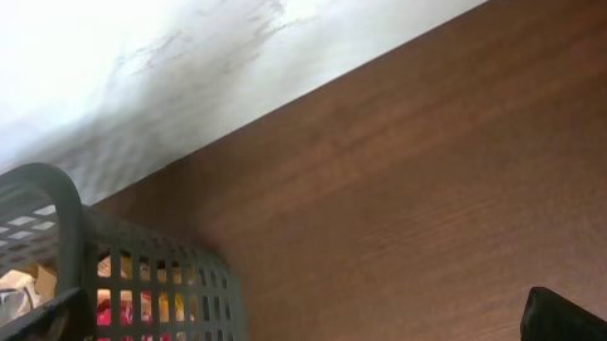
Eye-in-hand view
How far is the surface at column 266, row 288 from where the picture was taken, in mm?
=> Roughly 518mm
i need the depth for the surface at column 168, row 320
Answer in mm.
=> Roughly 398mm
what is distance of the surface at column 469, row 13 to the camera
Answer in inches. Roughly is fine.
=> Roughly 20in
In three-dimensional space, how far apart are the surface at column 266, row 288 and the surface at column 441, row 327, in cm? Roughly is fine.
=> Roughly 21cm
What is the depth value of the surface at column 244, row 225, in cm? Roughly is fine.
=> Roughly 56cm
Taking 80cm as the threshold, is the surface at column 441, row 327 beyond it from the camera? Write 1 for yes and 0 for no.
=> 0
